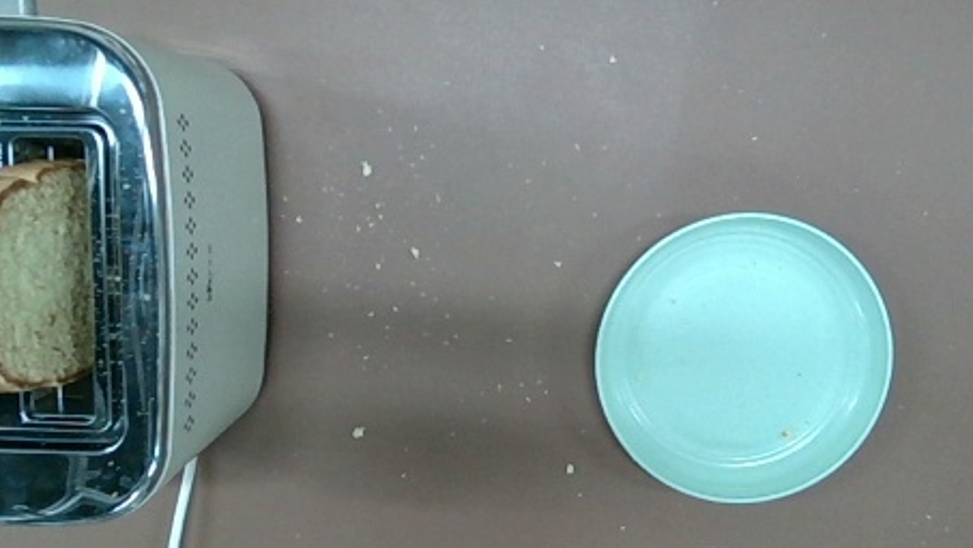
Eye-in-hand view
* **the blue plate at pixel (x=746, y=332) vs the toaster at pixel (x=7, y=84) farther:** the blue plate
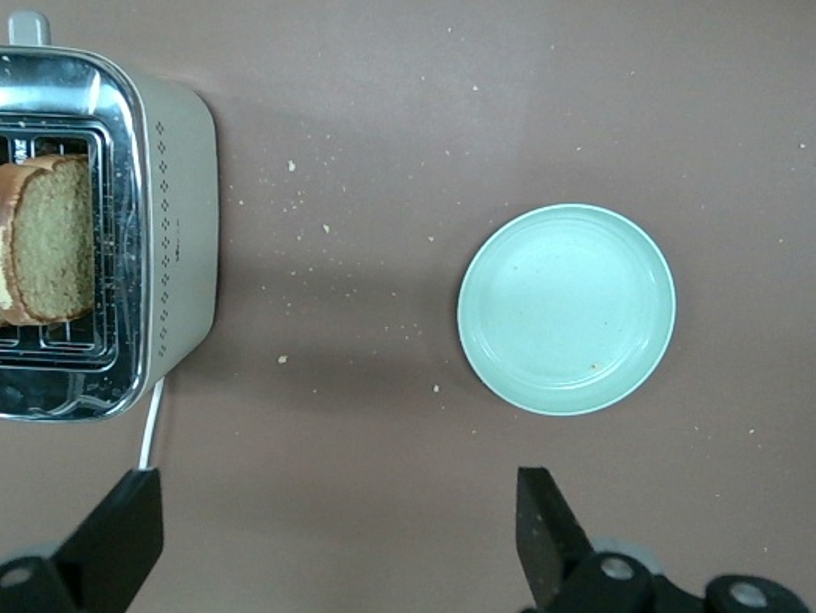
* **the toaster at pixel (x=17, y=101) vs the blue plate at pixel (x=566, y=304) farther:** the blue plate
